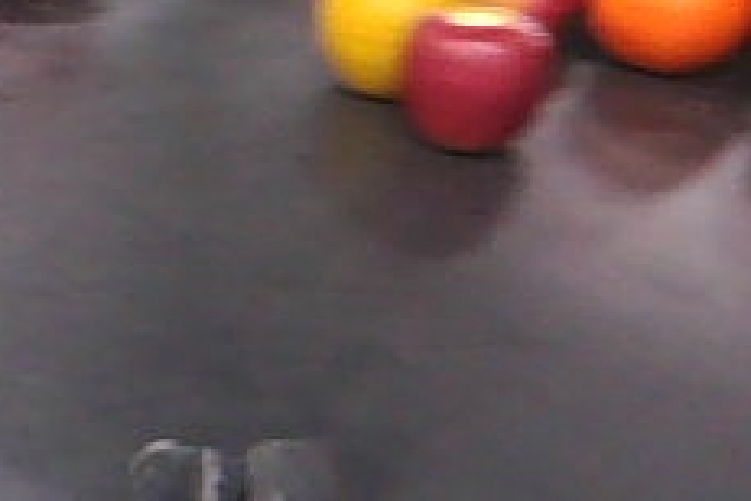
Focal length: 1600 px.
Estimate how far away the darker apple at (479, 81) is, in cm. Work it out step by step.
Actual size ≈ 7.7 cm
Opposite edges: (479, 4), (479, 151)
Size in the image = 151 - 4 = 147 px
Depth = focal length · actual size / size in the image = 1600 · 7.7 / 147 = 83.8 cm
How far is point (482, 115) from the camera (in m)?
0.83
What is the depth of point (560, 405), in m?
0.63
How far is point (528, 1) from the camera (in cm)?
96.6
